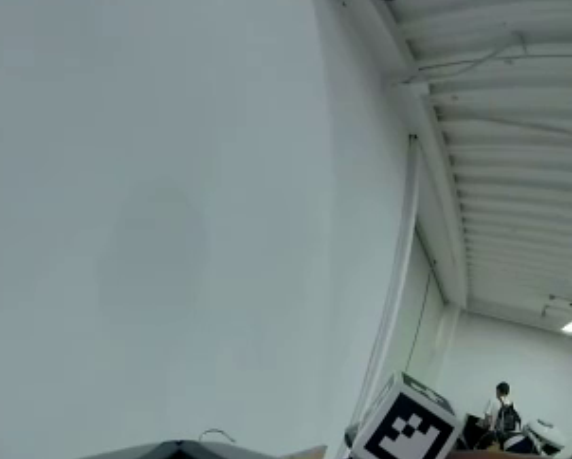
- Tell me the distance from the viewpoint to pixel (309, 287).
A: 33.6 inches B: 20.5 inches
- A
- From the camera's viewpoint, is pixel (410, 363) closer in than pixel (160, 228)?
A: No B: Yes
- A
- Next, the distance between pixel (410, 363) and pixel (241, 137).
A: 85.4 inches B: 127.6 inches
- B
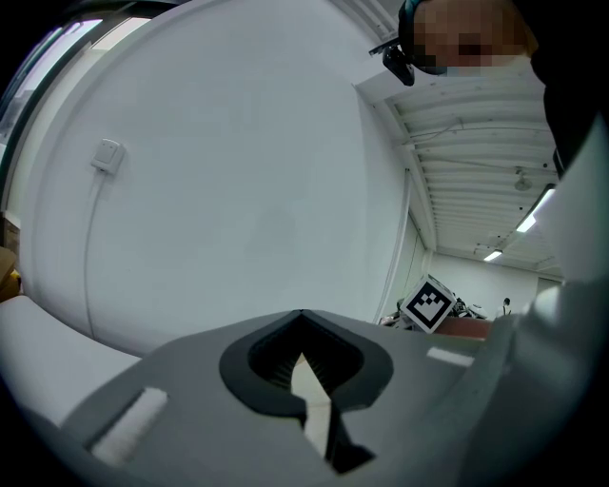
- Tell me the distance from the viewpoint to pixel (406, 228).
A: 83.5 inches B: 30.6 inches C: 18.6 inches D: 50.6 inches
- A
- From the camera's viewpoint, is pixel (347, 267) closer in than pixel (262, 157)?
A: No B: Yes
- A
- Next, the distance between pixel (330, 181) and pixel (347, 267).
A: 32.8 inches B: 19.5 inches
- B
